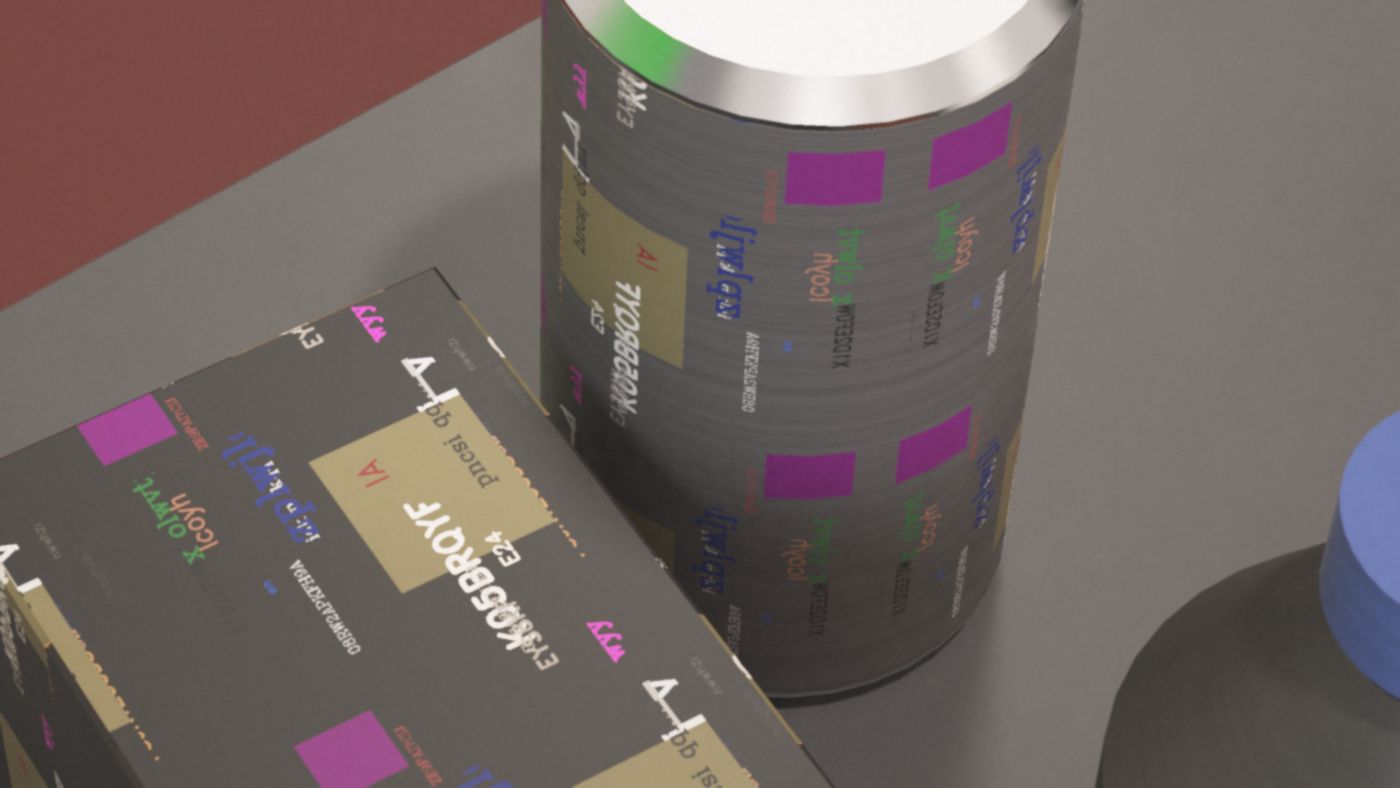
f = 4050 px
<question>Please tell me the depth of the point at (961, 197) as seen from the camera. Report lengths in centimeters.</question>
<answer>~48.2cm</answer>
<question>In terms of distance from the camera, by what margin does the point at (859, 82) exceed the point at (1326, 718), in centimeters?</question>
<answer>~6.8cm</answer>
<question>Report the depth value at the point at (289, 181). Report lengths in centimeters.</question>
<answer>~61.6cm</answer>
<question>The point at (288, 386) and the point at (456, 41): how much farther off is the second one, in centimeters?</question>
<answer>~102.5cm</answer>
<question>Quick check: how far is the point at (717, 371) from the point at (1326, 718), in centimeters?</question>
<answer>~12.6cm</answer>
